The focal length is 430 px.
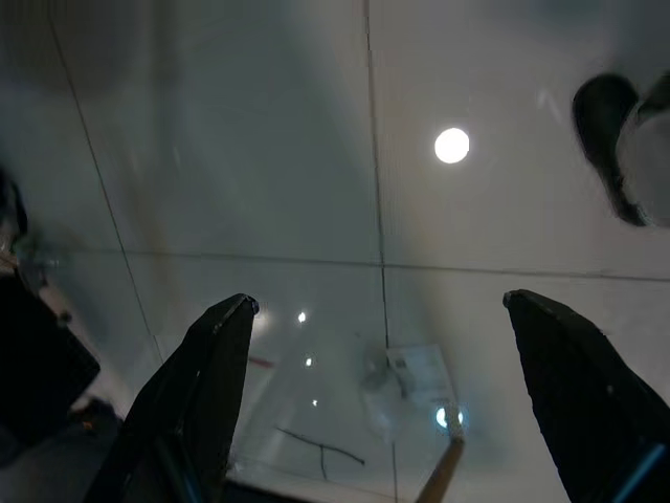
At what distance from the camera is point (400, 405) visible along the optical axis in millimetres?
866

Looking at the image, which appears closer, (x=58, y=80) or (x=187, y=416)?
(x=187, y=416)

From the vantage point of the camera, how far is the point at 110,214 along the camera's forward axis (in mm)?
921

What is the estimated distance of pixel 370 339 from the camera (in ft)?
2.73

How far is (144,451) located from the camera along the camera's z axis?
0.06 m

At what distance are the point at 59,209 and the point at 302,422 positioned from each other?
2.410 feet

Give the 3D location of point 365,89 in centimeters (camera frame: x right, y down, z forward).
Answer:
(4.1, -24.6, 64.9)

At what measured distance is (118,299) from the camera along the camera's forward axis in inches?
39.86

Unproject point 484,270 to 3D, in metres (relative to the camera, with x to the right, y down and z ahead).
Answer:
(0.237, 0.031, 0.699)

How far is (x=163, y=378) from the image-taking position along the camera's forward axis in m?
0.08

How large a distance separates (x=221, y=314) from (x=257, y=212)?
759 millimetres

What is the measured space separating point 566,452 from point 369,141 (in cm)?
63.8

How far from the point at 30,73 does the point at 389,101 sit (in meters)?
0.75

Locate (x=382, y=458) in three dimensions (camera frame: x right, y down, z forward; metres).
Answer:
(0.097, 0.458, 0.947)

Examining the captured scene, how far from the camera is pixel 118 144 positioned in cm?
86.3

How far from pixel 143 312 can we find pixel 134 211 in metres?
0.25

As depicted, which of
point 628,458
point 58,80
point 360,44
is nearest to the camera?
point 628,458

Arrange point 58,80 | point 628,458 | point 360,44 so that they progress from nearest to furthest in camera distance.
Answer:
point 628,458 < point 360,44 < point 58,80

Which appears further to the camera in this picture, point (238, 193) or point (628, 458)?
point (238, 193)

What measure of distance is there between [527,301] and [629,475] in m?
0.04

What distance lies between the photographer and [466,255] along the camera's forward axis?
700 millimetres

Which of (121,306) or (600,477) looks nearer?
(600,477)

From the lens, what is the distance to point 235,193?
0.84m
